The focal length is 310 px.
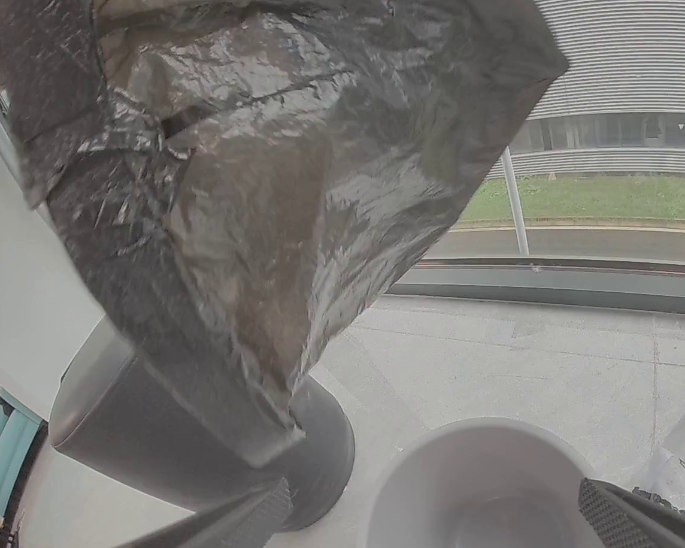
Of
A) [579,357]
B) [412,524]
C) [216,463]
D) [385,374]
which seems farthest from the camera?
[385,374]

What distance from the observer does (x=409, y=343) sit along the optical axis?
0.697 meters

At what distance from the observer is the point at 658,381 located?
321mm

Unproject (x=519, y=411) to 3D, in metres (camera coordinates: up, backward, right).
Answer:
(-0.231, -0.437, 0.294)

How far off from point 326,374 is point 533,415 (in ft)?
1.644

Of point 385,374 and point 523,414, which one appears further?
point 385,374

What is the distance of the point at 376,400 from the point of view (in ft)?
2.046

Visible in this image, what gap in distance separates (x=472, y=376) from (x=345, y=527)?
0.372m

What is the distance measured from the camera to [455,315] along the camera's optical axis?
0.687 meters

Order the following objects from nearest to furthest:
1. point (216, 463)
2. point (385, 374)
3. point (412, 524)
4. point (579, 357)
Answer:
1. point (412, 524)
2. point (216, 463)
3. point (579, 357)
4. point (385, 374)

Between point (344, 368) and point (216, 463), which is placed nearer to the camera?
point (216, 463)

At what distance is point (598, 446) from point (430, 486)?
0.945ft

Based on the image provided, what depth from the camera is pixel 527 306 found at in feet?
1.943

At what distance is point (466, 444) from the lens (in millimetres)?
270

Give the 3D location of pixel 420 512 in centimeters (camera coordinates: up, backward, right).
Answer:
(-27.4, -28.7, 7.6)

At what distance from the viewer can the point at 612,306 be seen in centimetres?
46.7

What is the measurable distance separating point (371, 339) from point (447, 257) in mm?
288

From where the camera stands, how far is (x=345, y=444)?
52.6cm

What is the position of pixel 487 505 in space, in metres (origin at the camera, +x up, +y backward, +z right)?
(-0.337, -0.341, 0.196)

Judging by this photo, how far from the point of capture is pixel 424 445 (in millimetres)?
270

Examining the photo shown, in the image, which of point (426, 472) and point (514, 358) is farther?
point (514, 358)

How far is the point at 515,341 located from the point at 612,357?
0.195 metres

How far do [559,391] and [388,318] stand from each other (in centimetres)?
46.4
